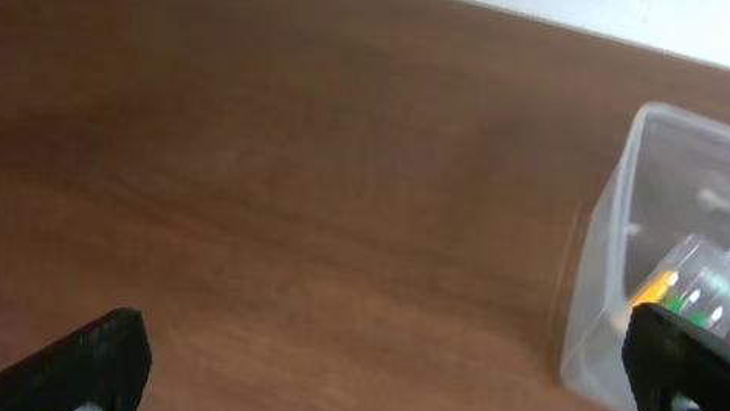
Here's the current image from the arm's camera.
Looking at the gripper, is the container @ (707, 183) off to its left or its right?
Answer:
Right
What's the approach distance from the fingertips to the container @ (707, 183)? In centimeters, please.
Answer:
25.3 cm
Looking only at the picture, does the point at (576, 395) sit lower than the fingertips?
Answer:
Yes
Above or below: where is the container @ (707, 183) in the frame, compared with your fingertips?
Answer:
Above
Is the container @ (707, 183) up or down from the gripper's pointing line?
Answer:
Down
